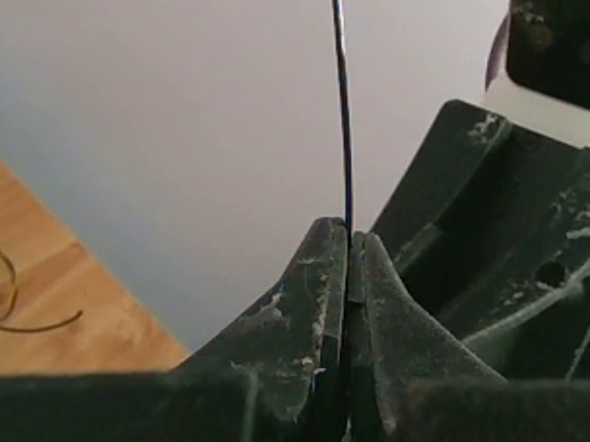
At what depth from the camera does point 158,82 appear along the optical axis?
0.768m

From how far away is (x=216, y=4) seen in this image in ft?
2.417

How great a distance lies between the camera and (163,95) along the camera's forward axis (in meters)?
0.771

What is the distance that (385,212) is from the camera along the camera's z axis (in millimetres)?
211

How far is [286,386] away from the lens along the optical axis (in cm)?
7.5

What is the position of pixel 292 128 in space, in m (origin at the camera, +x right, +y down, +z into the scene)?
(-0.002, -0.093, 0.760)

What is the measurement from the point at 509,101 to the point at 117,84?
596 millimetres

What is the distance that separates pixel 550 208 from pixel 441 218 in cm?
2.9

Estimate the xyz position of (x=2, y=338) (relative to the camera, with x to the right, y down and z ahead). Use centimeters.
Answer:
(-21.7, 8.6, 58.9)

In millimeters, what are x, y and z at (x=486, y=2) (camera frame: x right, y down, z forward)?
(182, -207, 695)

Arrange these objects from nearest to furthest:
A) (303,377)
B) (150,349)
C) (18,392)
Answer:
(18,392)
(303,377)
(150,349)

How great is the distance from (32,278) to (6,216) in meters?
0.070

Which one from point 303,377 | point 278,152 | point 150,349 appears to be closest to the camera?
point 303,377

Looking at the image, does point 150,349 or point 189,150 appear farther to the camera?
point 189,150

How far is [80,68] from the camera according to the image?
776 mm

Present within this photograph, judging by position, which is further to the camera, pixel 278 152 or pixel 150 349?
pixel 278 152

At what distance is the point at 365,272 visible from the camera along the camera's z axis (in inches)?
4.56

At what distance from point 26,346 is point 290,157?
0.305 m

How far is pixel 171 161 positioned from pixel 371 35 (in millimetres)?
242

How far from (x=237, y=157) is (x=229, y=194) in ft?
0.131

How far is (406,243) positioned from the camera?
20.1 cm

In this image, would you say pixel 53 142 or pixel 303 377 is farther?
pixel 53 142

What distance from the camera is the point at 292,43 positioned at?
0.736 m
